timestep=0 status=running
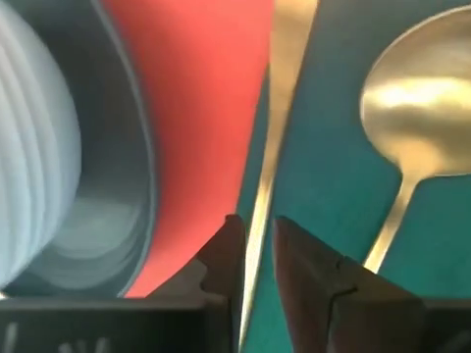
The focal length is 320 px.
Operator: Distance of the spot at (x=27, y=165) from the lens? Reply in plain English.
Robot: Approximately 0.109 m.
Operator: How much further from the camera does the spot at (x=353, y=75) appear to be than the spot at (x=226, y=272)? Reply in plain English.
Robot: Around 0.047 m, I think.
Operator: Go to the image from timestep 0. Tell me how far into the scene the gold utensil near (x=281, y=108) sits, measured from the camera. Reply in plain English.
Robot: Around 0.126 m.
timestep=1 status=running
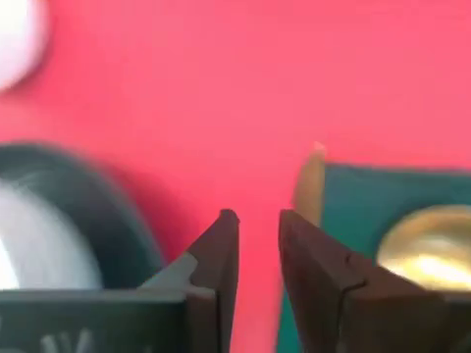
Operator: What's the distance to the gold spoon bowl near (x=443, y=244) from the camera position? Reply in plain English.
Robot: Depth: 0.131 m.
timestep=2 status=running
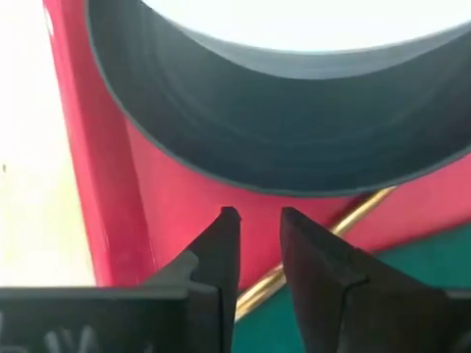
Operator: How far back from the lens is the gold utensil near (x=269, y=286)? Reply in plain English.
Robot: I'd say 0.146 m.
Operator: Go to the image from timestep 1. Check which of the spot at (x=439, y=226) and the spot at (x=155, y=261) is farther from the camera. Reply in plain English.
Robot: The spot at (x=155, y=261), I'd say.
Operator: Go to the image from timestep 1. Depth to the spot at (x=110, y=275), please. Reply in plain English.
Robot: Depth: 0.170 m.
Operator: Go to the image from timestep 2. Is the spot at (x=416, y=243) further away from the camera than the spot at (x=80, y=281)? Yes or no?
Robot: No.
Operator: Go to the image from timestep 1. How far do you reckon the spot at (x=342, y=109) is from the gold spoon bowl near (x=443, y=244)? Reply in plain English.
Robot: It's about 0.070 m.
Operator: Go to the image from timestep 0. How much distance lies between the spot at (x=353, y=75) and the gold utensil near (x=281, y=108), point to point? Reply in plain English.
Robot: approx 0.028 m
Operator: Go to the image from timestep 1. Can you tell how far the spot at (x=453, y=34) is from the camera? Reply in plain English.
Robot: Looks like 0.130 m.
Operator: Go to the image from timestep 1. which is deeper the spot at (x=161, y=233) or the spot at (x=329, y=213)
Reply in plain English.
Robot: The more distant is the spot at (x=161, y=233).
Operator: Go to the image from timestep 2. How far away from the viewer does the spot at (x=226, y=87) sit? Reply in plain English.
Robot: Roughly 0.140 m.
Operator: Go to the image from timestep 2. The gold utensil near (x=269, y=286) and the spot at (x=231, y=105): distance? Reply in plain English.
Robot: That's roughly 0.083 m.
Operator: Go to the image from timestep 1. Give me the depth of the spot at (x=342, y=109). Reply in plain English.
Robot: Estimated at 0.143 m.
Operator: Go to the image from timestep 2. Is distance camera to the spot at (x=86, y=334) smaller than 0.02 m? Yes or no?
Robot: No.
